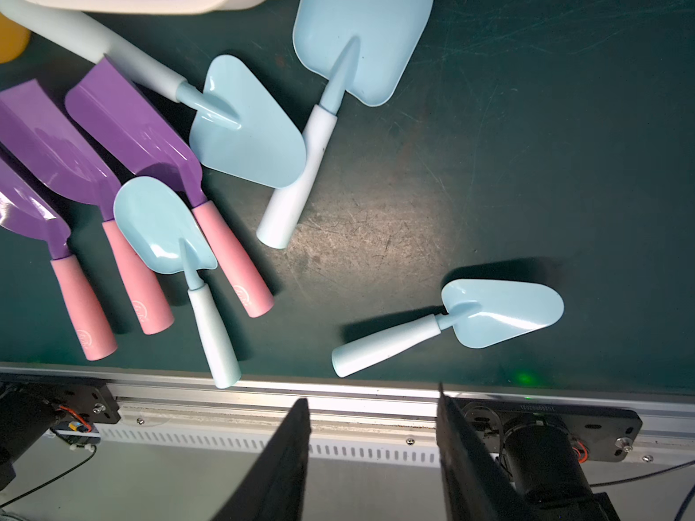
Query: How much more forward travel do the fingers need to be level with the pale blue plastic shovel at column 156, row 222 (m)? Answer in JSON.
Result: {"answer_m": 0.169}
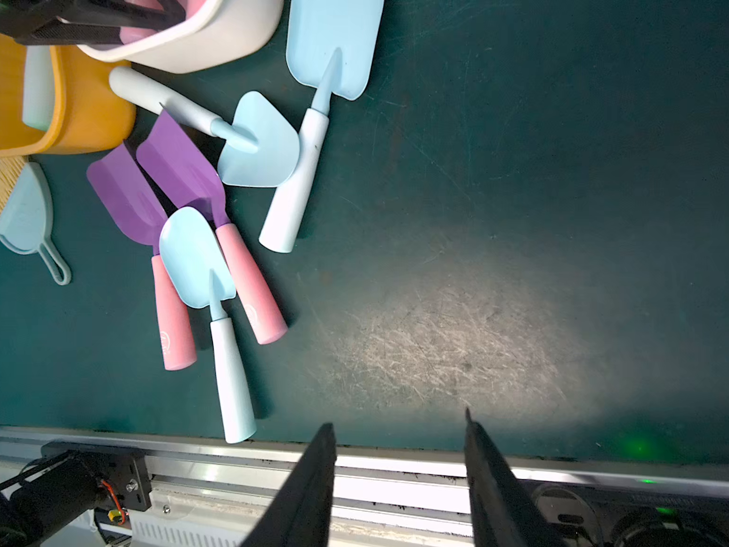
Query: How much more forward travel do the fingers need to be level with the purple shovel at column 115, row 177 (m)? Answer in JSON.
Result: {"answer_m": 0.247}
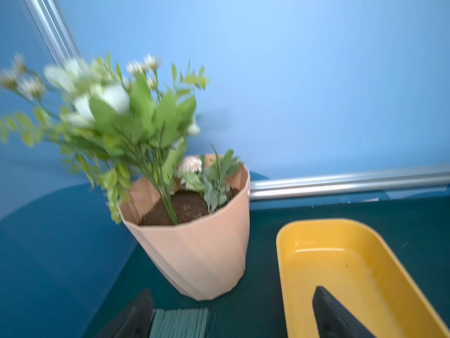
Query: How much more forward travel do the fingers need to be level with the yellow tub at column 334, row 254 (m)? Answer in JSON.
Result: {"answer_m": 0.188}
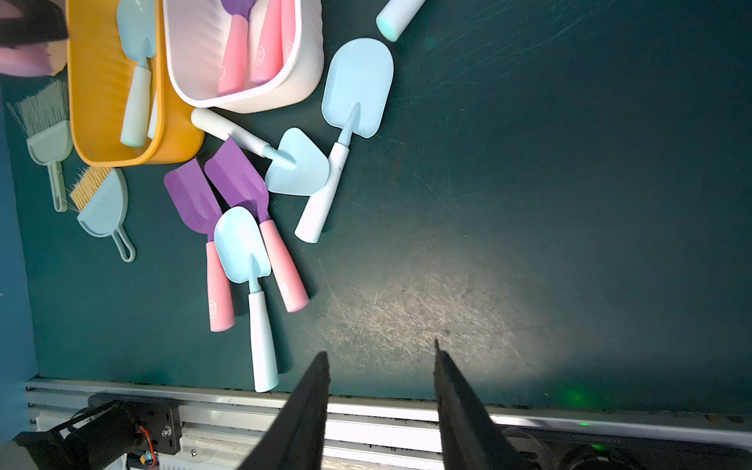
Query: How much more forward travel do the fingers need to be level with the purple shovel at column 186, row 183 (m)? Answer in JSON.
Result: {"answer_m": 0.261}
